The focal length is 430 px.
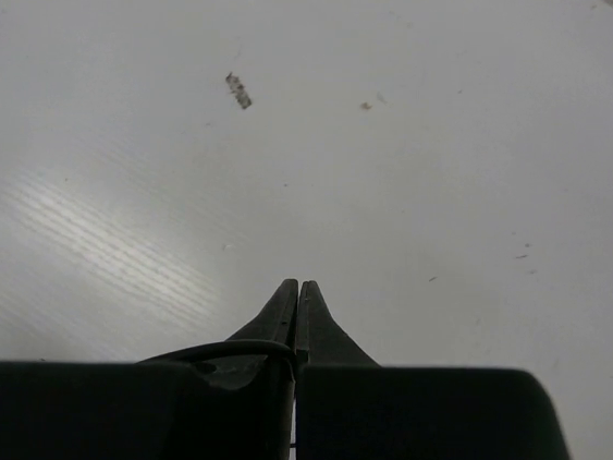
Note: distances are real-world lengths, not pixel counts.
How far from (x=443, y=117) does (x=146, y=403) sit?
1.209 feet

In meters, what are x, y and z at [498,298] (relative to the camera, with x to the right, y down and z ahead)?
(0.149, 0.053, 0.326)

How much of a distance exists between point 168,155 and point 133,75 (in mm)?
69

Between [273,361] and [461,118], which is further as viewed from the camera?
[461,118]

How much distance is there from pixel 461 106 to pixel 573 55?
0.14 m

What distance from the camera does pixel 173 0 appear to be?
0.34 metres

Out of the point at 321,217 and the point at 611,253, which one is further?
the point at 611,253

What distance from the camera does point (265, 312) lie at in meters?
0.11

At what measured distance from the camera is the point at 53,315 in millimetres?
270

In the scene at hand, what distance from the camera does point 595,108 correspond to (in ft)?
1.29

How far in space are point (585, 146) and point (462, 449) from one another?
436mm

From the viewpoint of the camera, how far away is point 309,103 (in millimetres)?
340

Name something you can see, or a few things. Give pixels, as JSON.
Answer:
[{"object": "cord", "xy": [227, 350]}]

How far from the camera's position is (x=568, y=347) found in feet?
1.07

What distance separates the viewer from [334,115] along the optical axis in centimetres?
34.2

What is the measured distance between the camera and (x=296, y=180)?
0.32 m

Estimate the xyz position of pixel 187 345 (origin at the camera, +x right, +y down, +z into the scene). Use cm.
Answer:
(-7.7, 7.5, 27.9)
